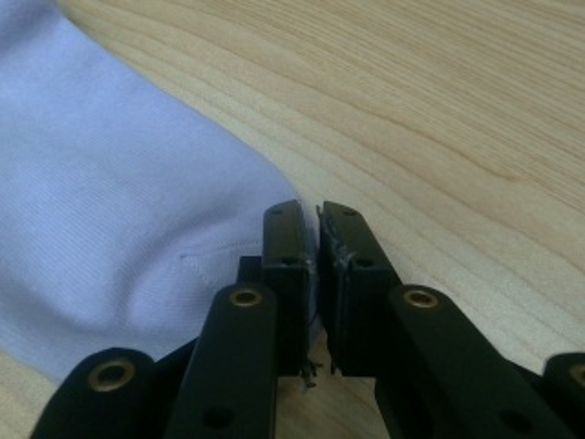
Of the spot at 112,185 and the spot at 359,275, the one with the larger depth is the spot at 112,185.
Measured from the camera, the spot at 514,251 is 0.12 metres away.
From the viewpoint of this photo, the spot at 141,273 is 0.09 metres away.
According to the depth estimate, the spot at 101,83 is 0.12 metres from the camera.
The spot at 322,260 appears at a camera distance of 0.09 metres.
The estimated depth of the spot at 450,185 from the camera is 0.13 metres.
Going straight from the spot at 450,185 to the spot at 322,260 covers 0.06 metres.
